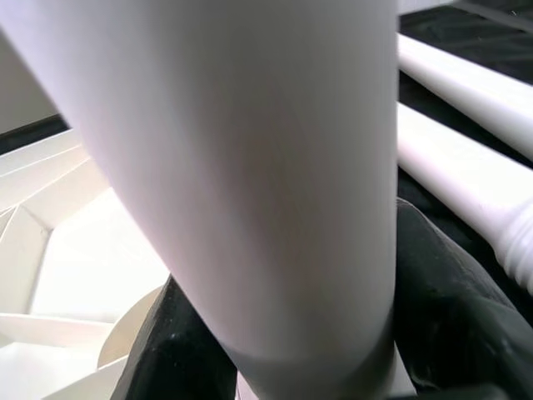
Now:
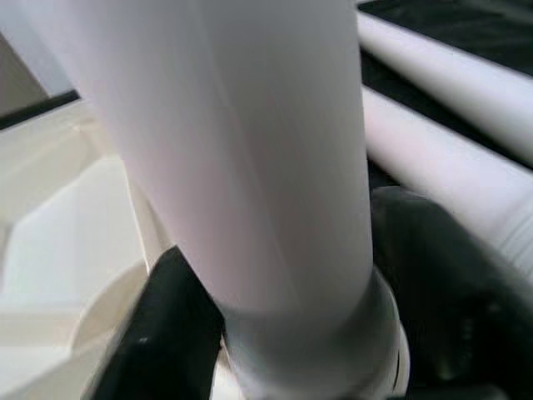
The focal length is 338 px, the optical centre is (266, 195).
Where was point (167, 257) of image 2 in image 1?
on the gripper
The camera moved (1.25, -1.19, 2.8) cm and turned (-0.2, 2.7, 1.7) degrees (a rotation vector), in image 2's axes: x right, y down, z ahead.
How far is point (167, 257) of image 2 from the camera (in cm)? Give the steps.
Same point in image 1: it moves with the camera, so can't triangulate
Depth ≈ 7.2 cm
